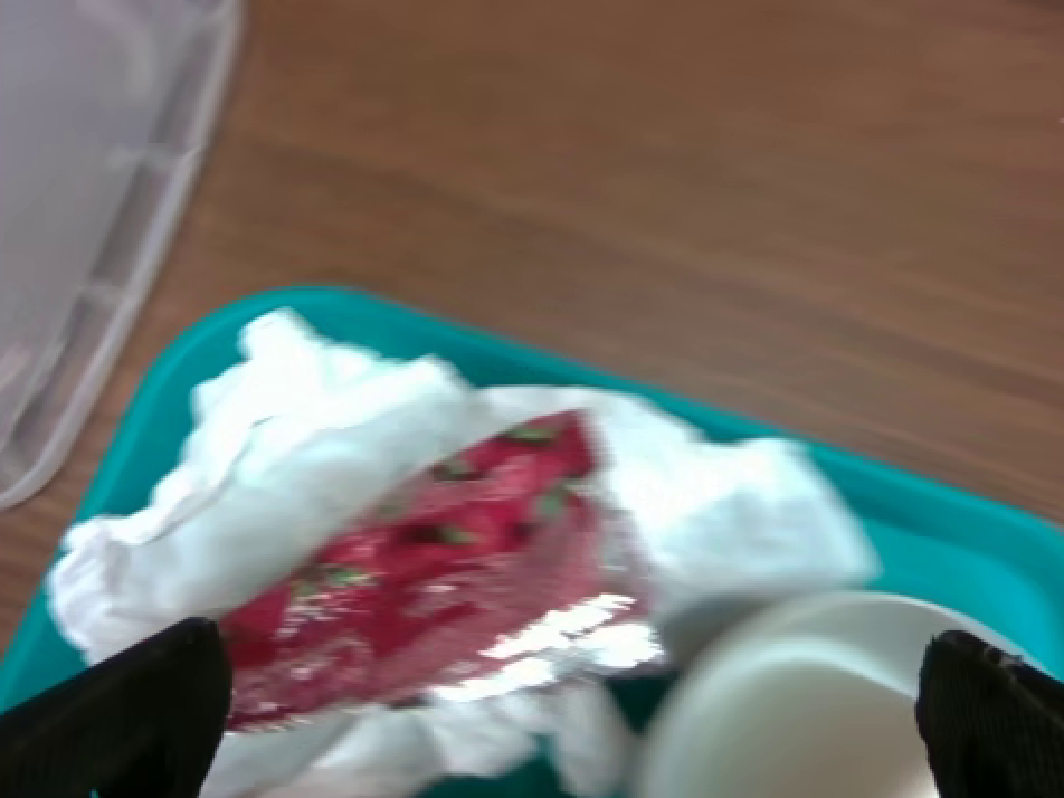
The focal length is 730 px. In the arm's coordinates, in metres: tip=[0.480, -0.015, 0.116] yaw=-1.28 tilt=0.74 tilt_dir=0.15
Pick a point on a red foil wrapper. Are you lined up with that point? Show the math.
Red foil wrapper: at (423, 562)
Going straight down, the gripper lands at: (529, 638)
Error right in the image: about -0.026 m
Error up in the image: about 0.017 m
Image right, in the arm's axes = (cos(yaw), sin(yaw)) = (cos(-1.28), sin(-1.28)) = (0.287, -0.958)
Image up, in the arm's axes = (-sin(yaw), cos(yaw)) = (0.958, 0.287)
Move = error right * image right + error up * image up = -0.026 * (0.287, -0.958) + 0.017 * (0.958, 0.287) = (0.009, 0.030) m
Target = tip + move = (0.480, -0.015) + (0.009, 0.030) = (0.489, 0.015) m
Distance to move = sqrt(0.009^2 + 0.030^2) = 0.031 m
Lined up (within 0.02 m)? 0.031 >= 0.02, so no
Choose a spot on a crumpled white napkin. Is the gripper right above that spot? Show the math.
Crumpled white napkin: at (343, 437)
Going straight down, the gripper lands at: (529, 638)
Error right in the image: about -0.053 m
Error up in the image: about 0.053 m
Image right, in the arm's axes = (cos(yaw), sin(yaw)) = (cos(-1.28), sin(-1.28)) = (0.287, -0.958)
Image up, in the arm's axes = (-sin(yaw), cos(yaw)) = (0.958, 0.287)
Move = error right * image right + error up * image up = -0.053 * (0.287, -0.958) + 0.053 * (0.958, 0.287) = (0.036, 0.066) m
Target = tip + move = (0.480, -0.015) + (0.036, 0.066) = (0.516, 0.051) m
Distance to move = sqrt(0.036^2 + 0.066^2) = 0.075 m
Lined up (within 0.02 m)? 0.075 >= 0.02, so no
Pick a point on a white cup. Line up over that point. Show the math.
White cup: at (812, 705)
Going straight down, the gripper lands at: (529, 638)
Error right in the image: about 0.064 m
Error up in the image: about -0.014 m
Image right, in the arm's axes = (cos(yaw), sin(yaw)) = (cos(-1.28), sin(-1.28)) = (0.287, -0.958)
Image up, in the arm's axes = (-sin(yaw), cos(yaw)) = (0.958, 0.287)
Move = error right * image right + error up * image up = 0.064 * (0.287, -0.958) + (-0.014) * (0.958, 0.287) = (0.005, -0.065) m
Target = tip + move = (0.480, -0.015) + (0.005, -0.065) = (0.485, -0.080) m
Distance to move = sqrt(0.005^2 + (-0.065)^2) = 0.065 m
Lined up to begin with (within 0.02 m)? 0.065 >= 0.02, so no
